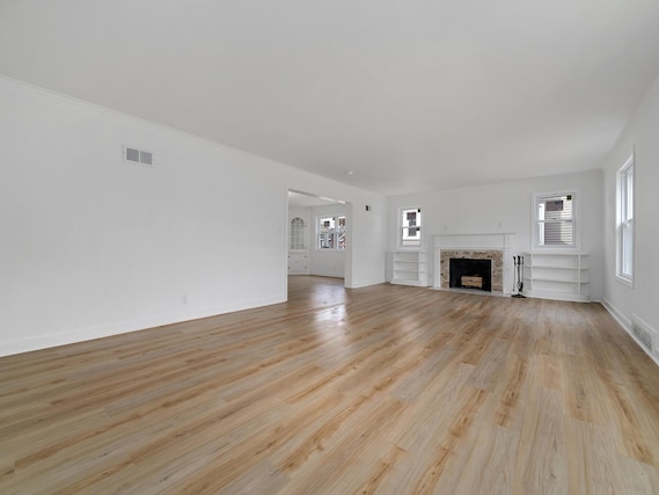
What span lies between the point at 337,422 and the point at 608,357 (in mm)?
2816

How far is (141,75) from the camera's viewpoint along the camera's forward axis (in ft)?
9.22

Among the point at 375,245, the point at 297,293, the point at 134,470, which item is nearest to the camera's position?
the point at 134,470

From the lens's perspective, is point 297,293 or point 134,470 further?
point 297,293

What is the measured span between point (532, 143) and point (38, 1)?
547 cm

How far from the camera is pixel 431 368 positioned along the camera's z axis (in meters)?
2.51

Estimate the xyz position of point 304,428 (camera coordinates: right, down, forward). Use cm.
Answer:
(-14, 105, 170)

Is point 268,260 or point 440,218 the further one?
point 440,218

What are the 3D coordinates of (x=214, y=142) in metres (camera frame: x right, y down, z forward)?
(-1.72, -1.59, 4.50)

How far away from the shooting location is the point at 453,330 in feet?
12.0

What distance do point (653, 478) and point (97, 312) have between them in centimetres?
468

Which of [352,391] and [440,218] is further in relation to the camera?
[440,218]

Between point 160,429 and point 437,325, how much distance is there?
330cm

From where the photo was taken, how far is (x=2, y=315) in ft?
9.59

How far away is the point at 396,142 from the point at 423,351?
2976 mm

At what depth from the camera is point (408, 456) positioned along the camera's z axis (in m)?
1.45

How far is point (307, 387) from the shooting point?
2.20 meters

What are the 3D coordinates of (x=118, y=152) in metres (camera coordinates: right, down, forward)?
(-2.53, -1.14, 3.64)

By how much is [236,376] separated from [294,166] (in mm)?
4232

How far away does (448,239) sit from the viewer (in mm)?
7511

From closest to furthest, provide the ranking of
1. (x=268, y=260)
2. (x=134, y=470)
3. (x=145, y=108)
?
(x=134, y=470) < (x=145, y=108) < (x=268, y=260)

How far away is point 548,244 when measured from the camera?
6208mm

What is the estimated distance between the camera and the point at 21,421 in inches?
73.4
